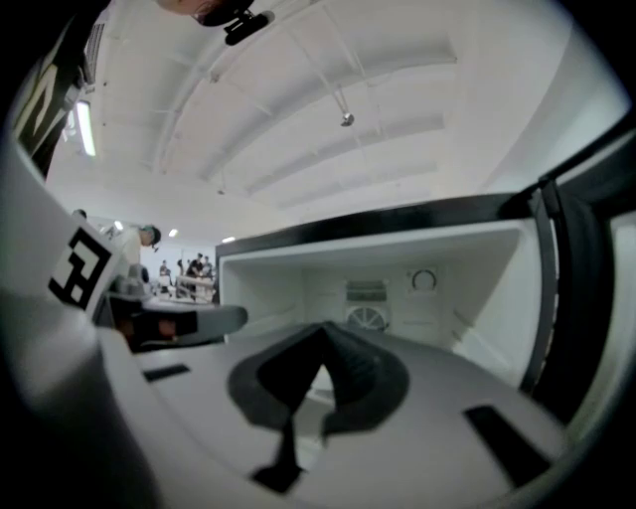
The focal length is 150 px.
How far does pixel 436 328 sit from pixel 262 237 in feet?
1.165

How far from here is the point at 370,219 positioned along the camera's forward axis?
112 millimetres

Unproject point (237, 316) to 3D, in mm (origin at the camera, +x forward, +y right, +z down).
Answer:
(131, -85, 65)

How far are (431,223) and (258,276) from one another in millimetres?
287

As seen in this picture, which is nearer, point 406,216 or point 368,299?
point 406,216

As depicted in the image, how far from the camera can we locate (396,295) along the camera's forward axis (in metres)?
0.286

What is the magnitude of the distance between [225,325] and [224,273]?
132 mm

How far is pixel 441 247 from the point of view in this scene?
0.416 feet

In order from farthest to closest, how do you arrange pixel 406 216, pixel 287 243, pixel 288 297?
pixel 288 297
pixel 287 243
pixel 406 216

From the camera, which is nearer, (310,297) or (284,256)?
(284,256)

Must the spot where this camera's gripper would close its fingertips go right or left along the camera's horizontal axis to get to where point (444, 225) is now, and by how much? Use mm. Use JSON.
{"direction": "right", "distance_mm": 94}

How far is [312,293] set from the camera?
1.237 feet

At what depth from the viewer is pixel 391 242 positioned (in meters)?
0.107

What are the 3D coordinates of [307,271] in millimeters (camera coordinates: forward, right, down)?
(389, -37, 53)

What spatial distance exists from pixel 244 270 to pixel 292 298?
150mm

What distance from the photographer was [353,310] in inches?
12.57

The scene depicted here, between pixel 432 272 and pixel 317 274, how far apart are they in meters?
0.259

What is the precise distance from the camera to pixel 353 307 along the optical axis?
12.65 inches

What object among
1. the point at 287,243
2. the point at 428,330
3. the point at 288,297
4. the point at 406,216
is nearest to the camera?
the point at 406,216

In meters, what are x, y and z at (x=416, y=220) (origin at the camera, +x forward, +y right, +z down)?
(0.097, 0.069, -0.023)

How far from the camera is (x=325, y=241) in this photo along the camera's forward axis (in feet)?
0.432

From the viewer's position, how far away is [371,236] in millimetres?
114

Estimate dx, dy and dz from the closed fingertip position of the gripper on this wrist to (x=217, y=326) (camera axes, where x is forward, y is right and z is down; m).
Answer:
(0.002, -0.085, 0.013)

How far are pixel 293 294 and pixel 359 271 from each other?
17.1cm

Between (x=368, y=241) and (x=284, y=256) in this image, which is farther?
(x=284, y=256)

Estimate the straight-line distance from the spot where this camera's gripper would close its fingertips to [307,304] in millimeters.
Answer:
290

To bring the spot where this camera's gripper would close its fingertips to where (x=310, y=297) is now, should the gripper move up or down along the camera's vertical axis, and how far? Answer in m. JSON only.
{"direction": "down", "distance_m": 0.067}
